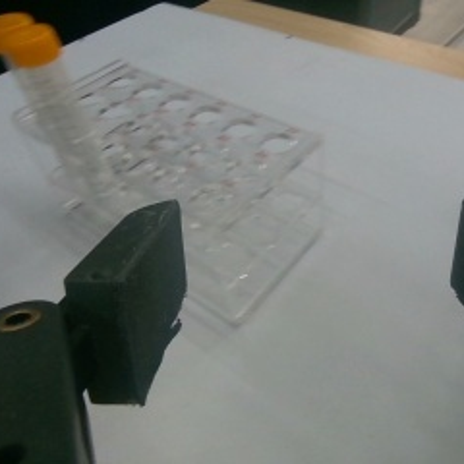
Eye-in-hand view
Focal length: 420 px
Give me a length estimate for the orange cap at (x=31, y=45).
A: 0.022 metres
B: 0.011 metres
A: 0.022 metres

